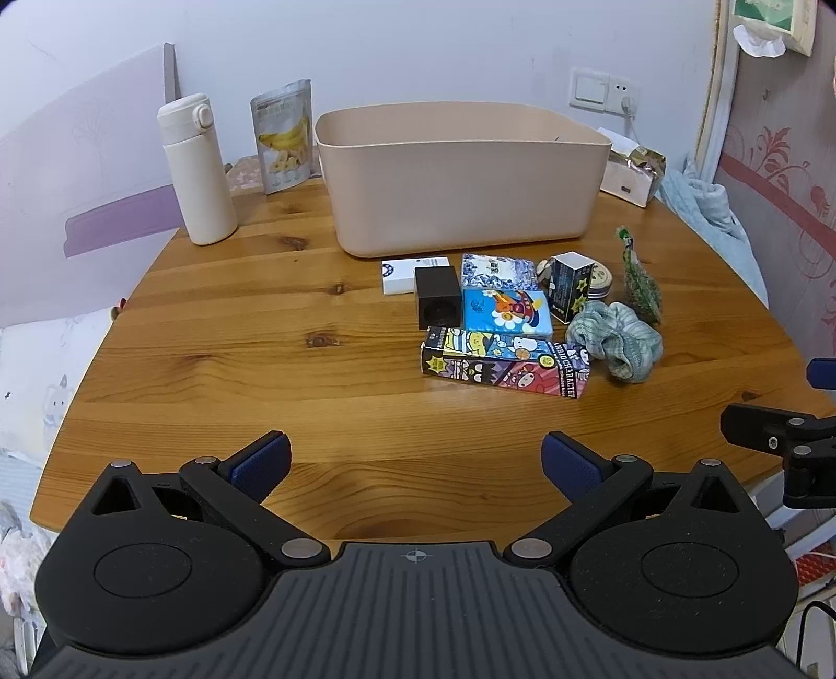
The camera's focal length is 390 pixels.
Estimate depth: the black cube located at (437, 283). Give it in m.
0.291 metres
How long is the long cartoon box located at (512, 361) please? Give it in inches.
4.4 inches
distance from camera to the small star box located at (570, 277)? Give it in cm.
27.6 centimetres
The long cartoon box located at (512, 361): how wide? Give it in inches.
1.4 inches
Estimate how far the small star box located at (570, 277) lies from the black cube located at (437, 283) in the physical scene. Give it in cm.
10.2 centimetres
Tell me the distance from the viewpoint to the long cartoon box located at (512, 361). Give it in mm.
244 millimetres
